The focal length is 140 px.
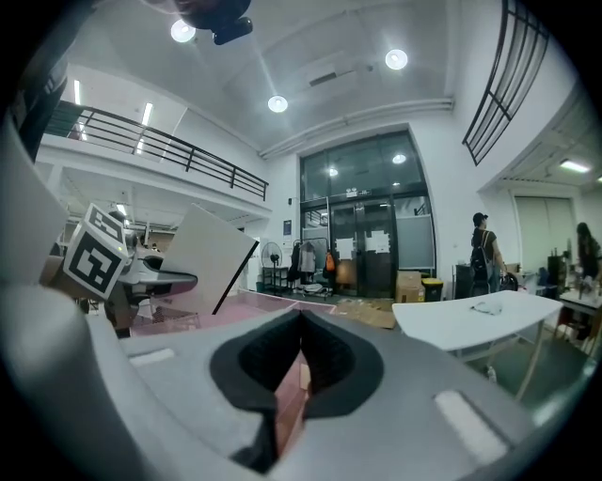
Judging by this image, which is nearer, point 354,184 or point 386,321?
point 386,321

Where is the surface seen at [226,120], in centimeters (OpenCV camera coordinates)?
(-227.2, -357.4, 313.9)

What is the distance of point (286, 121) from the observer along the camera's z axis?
3.428 metres

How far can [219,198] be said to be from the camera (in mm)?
3213

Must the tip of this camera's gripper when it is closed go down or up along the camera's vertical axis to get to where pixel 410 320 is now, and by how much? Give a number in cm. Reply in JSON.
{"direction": "down", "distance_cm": 37.9}

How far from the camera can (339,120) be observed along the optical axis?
312.5 cm

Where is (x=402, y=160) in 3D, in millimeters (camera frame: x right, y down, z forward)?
(2588, -2121, 2965)

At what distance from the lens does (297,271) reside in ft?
12.033

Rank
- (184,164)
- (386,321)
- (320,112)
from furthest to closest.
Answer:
1. (320,112)
2. (184,164)
3. (386,321)

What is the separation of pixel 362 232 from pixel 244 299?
11.241ft

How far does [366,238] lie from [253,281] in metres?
3.383

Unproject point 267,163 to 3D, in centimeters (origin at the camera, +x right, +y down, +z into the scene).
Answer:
(-133.6, -292.3, 489.1)

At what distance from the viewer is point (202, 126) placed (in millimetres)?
2788

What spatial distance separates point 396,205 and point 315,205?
7.101 ft

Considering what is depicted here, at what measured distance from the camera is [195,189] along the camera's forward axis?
2.684 meters

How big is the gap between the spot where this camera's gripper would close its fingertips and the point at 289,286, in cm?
404.1

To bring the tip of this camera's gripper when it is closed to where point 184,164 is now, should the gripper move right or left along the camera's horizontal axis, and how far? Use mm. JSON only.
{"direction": "left", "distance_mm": 2660}

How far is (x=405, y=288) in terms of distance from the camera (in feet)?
7.153

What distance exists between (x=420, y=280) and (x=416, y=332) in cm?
254.1

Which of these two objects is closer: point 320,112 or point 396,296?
point 396,296

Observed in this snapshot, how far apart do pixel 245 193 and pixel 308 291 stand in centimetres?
337.3

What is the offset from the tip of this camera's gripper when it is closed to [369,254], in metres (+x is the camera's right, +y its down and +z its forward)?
(1.612, 0.263, 3.144)

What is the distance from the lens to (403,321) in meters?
0.603

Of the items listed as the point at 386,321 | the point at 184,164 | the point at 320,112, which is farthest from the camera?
the point at 320,112

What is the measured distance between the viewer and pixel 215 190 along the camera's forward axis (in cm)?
305.9

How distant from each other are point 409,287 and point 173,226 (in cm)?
632.7
